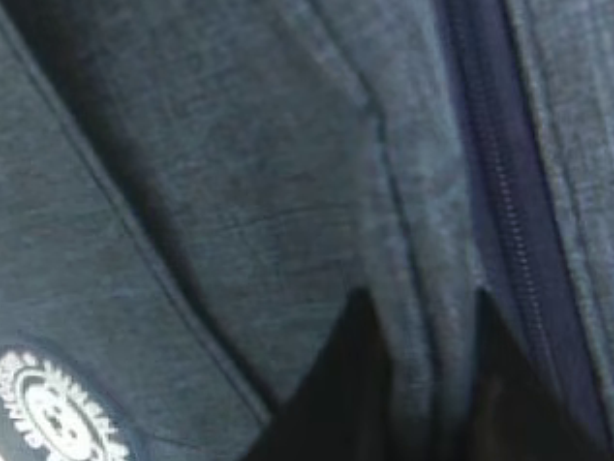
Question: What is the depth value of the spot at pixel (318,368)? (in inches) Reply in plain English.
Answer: I'd estimate 4.0 inches.

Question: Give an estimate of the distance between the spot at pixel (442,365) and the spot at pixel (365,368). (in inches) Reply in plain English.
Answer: Roughly 0.3 inches in a straight line.

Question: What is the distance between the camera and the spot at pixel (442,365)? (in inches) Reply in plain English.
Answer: 4.0 inches.

